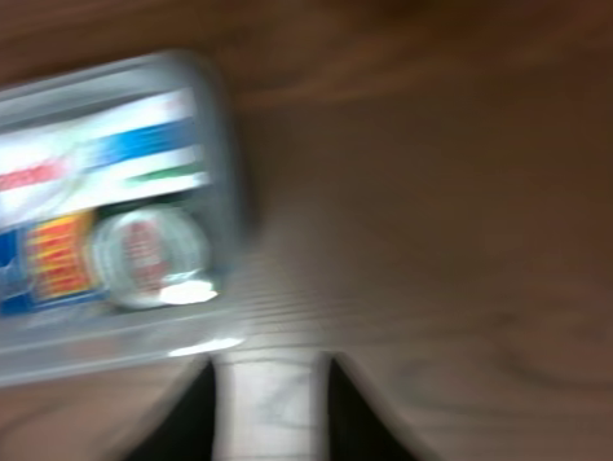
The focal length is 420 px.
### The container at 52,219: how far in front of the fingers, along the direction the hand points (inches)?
6.3 in along the approach axis.

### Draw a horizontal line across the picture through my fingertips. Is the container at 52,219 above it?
Yes.

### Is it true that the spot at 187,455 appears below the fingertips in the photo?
Yes.

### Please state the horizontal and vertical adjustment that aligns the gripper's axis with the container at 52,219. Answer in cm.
It's 13.4 cm left and 2.8 cm down.

